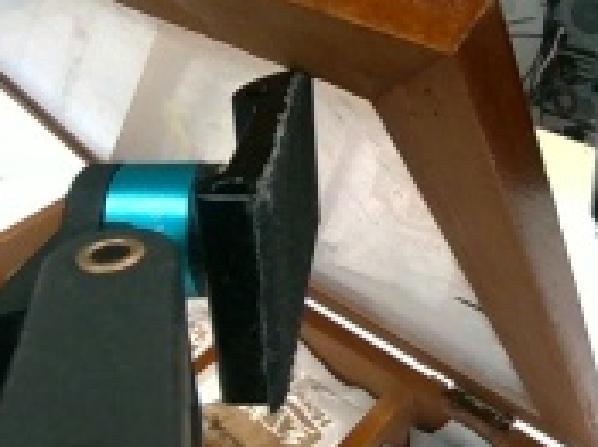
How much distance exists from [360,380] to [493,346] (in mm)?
90

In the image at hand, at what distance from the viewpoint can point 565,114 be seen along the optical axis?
161.6cm

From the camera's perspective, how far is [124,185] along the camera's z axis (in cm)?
8.9

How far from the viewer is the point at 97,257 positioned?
3.06 inches

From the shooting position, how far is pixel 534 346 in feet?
0.54

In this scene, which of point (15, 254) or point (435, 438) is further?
point (15, 254)

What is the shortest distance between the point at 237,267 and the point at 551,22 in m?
1.62

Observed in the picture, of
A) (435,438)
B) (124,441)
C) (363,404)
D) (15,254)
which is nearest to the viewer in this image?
(124,441)

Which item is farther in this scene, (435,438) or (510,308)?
(435,438)

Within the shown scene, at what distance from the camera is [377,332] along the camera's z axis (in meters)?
0.25

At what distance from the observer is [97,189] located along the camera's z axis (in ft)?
0.29

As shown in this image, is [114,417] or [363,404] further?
[363,404]

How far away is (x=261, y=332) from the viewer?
83mm

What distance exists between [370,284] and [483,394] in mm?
56

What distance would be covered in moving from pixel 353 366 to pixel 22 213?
0.828 ft

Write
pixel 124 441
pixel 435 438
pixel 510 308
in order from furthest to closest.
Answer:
pixel 435 438 > pixel 510 308 > pixel 124 441

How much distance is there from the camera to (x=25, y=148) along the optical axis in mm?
495

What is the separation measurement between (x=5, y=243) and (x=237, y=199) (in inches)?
10.79

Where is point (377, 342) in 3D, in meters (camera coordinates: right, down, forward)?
(0.029, 0.043, 0.269)

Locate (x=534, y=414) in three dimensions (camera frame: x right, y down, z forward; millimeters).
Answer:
(68, 55, 212)

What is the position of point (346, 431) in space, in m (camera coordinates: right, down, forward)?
(0.016, 0.067, 0.246)

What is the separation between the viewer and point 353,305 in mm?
247

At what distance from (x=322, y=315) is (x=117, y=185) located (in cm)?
19.4
